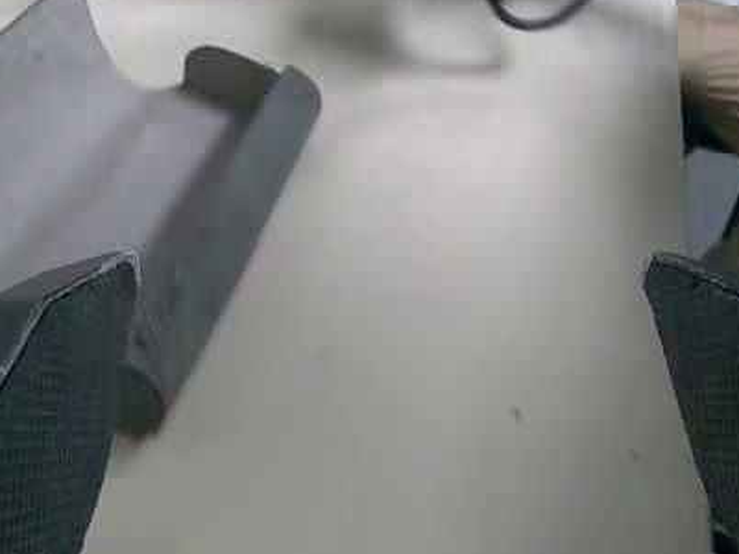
(1) In this image, which is closer: point (719, 93) or point (130, 300)?
Solution: Point (130, 300).
(2) Please report the distance between the lens and point (230, 464). I need it in mm.
Solution: 186 millimetres.
(3) Depth estimate for point (314, 357), please. I need it in mm.
Solution: 216 millimetres.
(4) Give me the depth of point (139, 209). I need it in mm.
Solution: 237 millimetres.
(5) dist point (130, 300) to point (230, 464)? I need it in mm.
Solution: 97 millimetres.
(6) Tell me which of point (12, 52) and point (102, 324) sits nearer to the lens.
Solution: Point (102, 324).
